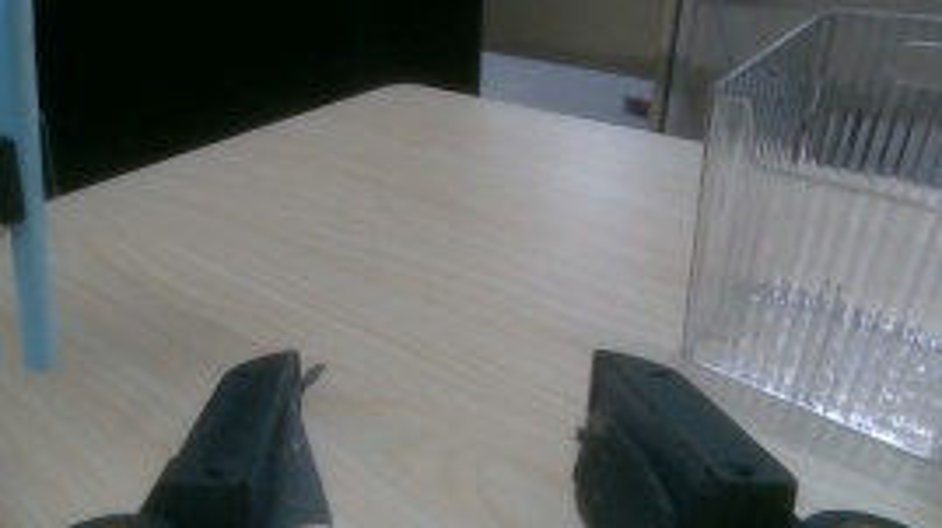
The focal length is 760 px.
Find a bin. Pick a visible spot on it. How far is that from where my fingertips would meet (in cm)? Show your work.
Where the fingertips would meet: pixel (437, 418), depth ≈ 11.2 cm
Bin: pixel (905, 204), depth ≈ 21.6 cm
Forward = object depth - fingertip depth = 21.6 - 11.2 = 10.4 cm
Right of the fingertips ≈ 14.3 cm
Down from the fingertips ≈ -5.4 cm
Distance = √(forward² + right² + down²) = √(10.4² + 14.3² + (-5.4)²) = 18.5 cm
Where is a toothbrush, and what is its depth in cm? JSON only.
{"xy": [33, 288], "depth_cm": 21.2}
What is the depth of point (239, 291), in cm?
37.6
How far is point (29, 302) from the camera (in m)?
0.214
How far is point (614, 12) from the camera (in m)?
1.645
